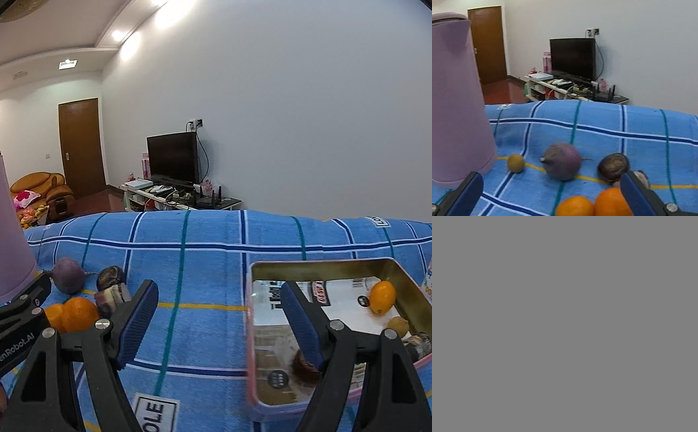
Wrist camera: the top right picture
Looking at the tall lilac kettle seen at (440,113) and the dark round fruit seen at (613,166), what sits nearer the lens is the tall lilac kettle.
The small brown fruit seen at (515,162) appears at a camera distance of 21.5cm.
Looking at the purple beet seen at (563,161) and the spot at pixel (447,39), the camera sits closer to the spot at pixel (447,39).
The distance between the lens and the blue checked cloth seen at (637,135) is 24.3cm.
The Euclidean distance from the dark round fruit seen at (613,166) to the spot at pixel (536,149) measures 12.4cm.
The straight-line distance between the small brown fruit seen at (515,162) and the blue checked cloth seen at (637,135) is 19.0cm.
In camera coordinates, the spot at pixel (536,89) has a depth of 229.6cm.
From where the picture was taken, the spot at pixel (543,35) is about 248.5cm away.
